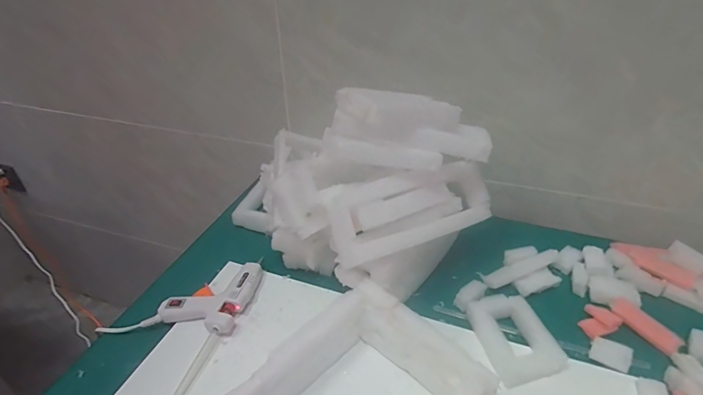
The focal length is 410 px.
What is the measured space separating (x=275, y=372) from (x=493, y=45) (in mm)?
561

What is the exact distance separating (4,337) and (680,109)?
192.8 cm

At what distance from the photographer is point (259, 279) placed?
2.038 feet

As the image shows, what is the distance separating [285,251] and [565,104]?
1.692 feet

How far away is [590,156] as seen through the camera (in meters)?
0.71

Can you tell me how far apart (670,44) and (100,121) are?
118.4 centimetres

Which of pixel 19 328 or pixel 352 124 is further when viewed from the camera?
pixel 19 328

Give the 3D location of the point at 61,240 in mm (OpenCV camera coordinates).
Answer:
(-984, 145, 1408)

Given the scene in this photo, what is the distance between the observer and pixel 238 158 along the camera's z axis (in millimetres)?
1167

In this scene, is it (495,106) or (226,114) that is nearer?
(495,106)

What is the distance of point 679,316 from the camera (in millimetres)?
583

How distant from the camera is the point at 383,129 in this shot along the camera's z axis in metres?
0.50

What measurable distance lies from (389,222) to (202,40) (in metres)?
0.84

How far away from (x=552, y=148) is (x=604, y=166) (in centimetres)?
8.8

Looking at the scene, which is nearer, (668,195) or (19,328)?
(668,195)

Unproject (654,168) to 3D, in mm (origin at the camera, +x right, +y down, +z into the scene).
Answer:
(489, -47, 669)

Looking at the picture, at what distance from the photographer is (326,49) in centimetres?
72.9

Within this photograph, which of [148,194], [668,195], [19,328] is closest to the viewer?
[668,195]

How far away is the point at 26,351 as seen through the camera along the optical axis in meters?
1.45

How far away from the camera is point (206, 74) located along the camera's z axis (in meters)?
1.17

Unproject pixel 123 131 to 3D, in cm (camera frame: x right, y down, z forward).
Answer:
(-58.8, -17.1, 107.1)

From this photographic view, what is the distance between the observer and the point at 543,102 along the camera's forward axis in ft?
2.27

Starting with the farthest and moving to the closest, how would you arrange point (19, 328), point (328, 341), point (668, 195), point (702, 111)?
point (19, 328) > point (668, 195) > point (702, 111) > point (328, 341)
